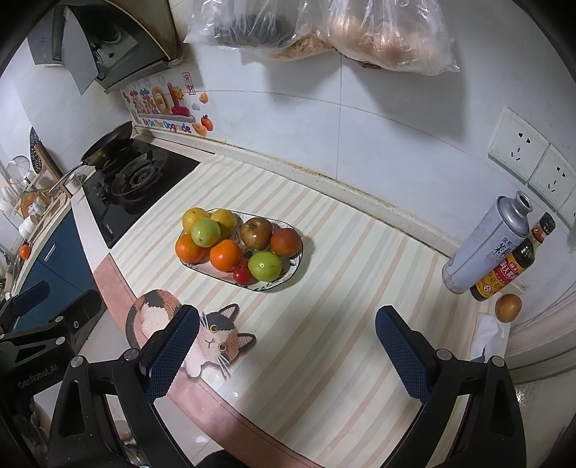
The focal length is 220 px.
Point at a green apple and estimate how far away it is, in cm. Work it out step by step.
Position in the image: (265, 265)
Edge pixels: (248, 263), (281, 269)
Size in the image = sqrt((281 - 248)^2 + (269 - 263)^2) = 34 px
Physical size ≈ 5.8 cm
Distance from the camera = focal length * physical size / size in the image = 220 * 5.8 / 34 = 37.5 cm
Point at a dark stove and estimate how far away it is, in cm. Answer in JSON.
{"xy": [143, 171], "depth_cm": 64.7}
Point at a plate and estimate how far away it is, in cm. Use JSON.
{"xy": [291, 265], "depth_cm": 40.5}
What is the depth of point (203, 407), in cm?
28.8
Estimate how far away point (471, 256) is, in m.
0.28
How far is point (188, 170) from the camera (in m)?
0.64
